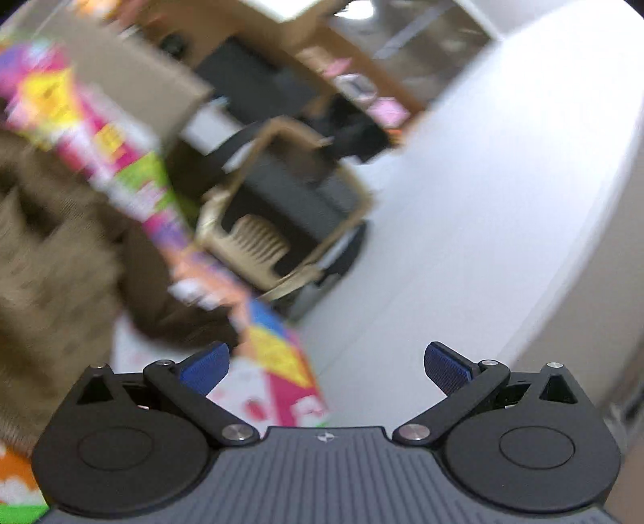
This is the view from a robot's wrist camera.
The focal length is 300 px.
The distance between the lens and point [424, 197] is 920mm.
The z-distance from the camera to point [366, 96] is 1612mm.
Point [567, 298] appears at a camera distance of 351mm.
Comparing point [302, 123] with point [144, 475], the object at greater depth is point [302, 123].
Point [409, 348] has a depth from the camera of 553mm.
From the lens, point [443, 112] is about 1338mm away.
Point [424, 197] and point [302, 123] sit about 1100mm from each other.
